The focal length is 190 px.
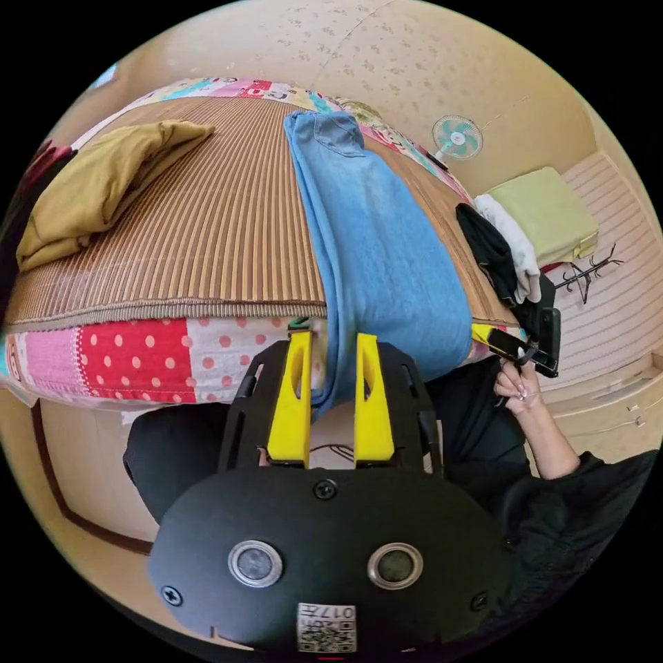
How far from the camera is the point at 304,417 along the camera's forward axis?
73 millimetres

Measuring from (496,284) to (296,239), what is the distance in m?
0.545

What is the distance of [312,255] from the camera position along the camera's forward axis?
0.165 metres

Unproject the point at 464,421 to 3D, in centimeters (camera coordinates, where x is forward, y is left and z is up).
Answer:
(33.4, -27.3, -17.2)

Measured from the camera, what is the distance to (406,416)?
0.073 meters

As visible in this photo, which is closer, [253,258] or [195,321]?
[195,321]

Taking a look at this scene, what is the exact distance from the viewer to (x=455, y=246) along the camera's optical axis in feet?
1.193

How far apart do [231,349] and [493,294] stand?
1.873ft

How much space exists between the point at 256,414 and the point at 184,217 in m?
0.176

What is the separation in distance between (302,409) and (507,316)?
0.613m

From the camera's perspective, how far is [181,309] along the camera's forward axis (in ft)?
0.340

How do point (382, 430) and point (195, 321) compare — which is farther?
point (195, 321)

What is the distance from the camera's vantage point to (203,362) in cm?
11.3

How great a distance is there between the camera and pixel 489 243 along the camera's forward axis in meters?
0.397

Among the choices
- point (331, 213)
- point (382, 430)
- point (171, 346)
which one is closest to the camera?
point (382, 430)

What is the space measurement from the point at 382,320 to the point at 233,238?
0.149 meters

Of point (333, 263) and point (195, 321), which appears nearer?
point (195, 321)

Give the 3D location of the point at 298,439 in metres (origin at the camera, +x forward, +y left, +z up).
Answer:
(0.065, 0.013, -0.036)

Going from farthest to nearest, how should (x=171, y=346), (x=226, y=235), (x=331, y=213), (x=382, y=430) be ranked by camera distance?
(x=331, y=213) > (x=226, y=235) > (x=171, y=346) > (x=382, y=430)

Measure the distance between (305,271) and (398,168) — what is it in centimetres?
55.7

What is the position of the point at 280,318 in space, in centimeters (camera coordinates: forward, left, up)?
(13.6, 3.9, 1.5)

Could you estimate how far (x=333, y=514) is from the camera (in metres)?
0.040

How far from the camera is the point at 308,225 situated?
17.5 cm
